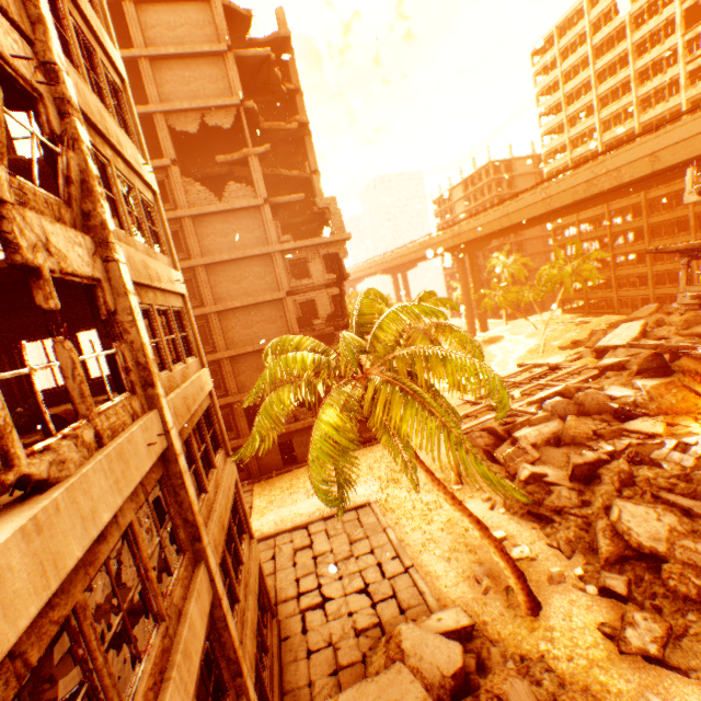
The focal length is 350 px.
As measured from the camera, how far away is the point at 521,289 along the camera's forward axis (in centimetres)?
5738

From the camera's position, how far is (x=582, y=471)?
15320 mm

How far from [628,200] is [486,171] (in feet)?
109

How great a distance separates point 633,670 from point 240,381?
22212 mm

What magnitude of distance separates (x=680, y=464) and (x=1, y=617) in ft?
69.9

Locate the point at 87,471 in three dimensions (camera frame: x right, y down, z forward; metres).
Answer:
(-2.79, 1.28, 3.71)

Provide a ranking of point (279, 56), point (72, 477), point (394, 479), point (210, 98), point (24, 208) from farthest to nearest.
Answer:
1. point (279, 56)
2. point (210, 98)
3. point (394, 479)
4. point (24, 208)
5. point (72, 477)

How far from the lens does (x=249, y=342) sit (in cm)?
2422

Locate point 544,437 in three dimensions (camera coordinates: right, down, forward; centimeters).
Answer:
(1115, 499, 2009)

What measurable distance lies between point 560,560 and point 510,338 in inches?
2122

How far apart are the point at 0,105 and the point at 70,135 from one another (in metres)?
1.78

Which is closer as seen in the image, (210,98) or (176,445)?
(176,445)

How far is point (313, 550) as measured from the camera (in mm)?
15664

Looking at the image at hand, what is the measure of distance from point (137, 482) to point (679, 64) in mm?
60298

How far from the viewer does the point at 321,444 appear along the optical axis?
8.98 m

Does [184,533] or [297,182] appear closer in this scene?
[184,533]

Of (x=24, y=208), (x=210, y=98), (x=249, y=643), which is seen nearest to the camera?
(x=24, y=208)

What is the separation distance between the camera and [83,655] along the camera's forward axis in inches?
130

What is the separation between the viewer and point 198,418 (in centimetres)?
908

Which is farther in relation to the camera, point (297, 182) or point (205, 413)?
point (297, 182)

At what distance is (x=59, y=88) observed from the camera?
5.41m

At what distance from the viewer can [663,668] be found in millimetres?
8734

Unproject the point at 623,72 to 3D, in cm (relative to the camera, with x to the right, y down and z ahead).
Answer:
(3365, -3419, 4316)
